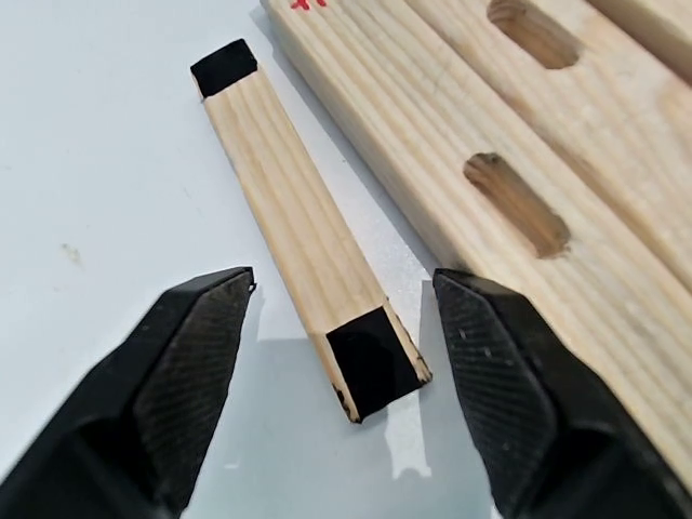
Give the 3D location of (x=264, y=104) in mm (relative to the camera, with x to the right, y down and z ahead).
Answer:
(-29, -61, 122)

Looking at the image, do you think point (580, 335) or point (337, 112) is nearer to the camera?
point (580, 335)

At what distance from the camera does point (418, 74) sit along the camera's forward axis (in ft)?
0.343

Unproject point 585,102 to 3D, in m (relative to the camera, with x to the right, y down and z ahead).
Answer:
(0.069, -0.048, 0.094)

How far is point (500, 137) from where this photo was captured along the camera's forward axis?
9.5cm

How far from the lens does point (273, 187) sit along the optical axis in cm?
11.2

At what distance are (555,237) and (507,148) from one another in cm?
2.8

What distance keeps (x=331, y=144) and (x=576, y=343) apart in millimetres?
99

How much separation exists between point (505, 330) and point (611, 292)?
4.0cm

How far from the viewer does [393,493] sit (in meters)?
0.089

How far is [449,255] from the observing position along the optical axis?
9.5cm

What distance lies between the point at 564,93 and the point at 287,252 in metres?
0.095

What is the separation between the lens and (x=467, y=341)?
7.7 cm

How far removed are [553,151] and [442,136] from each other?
3.0 centimetres

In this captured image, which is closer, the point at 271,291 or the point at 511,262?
the point at 511,262

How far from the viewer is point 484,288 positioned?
0.077 metres

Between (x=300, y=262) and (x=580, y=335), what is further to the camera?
(x=300, y=262)

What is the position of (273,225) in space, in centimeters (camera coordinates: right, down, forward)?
(-2.3, -1.4, 10.8)

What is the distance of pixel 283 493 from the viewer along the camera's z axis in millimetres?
92

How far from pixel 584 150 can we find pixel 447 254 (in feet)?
0.151

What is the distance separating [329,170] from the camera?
120mm
